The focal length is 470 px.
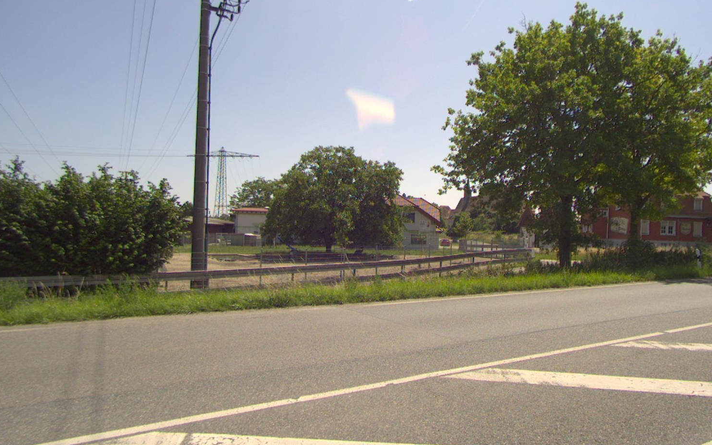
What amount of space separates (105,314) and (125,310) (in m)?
0.32

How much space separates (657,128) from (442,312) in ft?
50.6

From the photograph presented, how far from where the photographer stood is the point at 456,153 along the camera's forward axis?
25.4m

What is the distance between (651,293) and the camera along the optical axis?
40.4ft

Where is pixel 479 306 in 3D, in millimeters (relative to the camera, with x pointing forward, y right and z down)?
(9757, 2555, 1655)

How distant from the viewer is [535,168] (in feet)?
69.3

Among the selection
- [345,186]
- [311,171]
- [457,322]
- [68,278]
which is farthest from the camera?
[311,171]

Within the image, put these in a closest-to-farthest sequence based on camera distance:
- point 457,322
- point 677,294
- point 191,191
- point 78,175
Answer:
point 457,322 → point 677,294 → point 78,175 → point 191,191

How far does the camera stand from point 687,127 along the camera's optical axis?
23.6m

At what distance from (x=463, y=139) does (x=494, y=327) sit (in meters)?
19.2

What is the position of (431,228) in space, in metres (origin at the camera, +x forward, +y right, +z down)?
(63.65, 10.16, 0.79)

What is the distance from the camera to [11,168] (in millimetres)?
16093

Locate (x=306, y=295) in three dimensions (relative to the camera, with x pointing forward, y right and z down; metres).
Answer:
(9.84, -1.02, 1.46)

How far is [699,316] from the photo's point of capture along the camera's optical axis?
29.2 feet

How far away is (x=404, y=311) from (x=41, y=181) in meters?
13.6

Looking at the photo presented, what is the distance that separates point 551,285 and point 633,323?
5633 mm

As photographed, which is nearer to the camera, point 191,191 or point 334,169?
point 191,191

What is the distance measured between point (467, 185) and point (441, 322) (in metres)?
19.1

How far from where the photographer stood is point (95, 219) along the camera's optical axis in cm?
1539

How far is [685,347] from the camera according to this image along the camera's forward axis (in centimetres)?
651

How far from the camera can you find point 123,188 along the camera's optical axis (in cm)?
1716

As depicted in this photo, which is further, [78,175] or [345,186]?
[345,186]

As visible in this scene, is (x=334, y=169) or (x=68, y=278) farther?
(x=334, y=169)
